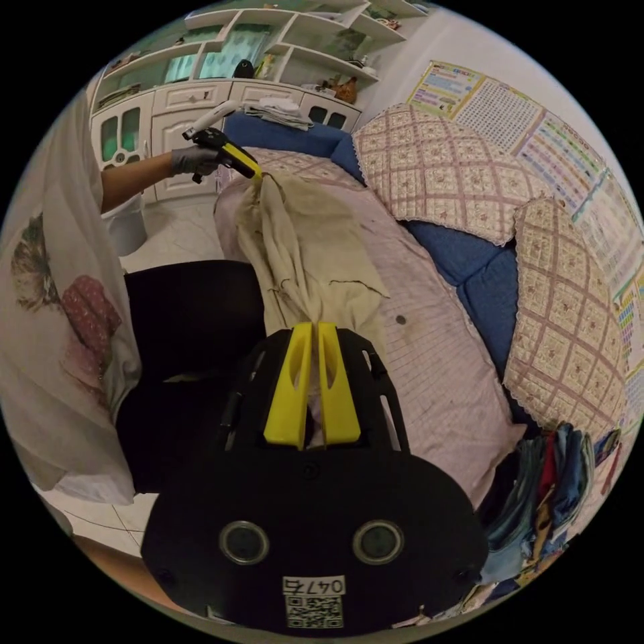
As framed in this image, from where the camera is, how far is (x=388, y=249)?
0.581 meters

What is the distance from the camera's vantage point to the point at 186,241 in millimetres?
1018

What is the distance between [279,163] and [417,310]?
0.913 meters

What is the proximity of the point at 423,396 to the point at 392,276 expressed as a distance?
341mm

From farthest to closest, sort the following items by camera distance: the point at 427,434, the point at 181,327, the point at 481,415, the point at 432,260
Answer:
the point at 432,260
the point at 481,415
the point at 427,434
the point at 181,327

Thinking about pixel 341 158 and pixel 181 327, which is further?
pixel 341 158

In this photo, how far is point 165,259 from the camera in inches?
35.77

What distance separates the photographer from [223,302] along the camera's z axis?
27.6 centimetres

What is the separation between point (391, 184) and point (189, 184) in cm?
149.0

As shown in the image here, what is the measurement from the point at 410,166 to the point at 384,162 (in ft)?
0.461

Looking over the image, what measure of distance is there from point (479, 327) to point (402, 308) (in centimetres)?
41.1

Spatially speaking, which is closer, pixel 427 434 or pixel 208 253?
pixel 427 434

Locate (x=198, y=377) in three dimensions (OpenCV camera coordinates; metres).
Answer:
(-0.250, 0.104, 0.316)

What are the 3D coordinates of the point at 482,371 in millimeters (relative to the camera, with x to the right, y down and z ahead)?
(529, 153, 480)

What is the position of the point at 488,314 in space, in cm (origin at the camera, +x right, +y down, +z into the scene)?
(60.7, -4.0, 53.4)

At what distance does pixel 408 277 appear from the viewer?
549 mm

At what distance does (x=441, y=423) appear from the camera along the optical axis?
0.351 m

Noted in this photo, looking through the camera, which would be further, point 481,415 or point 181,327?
point 481,415

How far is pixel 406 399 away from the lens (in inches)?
13.89

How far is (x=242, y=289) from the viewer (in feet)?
0.950

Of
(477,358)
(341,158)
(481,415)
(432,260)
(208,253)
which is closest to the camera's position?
(481,415)

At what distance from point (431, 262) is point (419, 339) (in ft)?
1.217

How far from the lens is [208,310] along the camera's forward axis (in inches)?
10.54
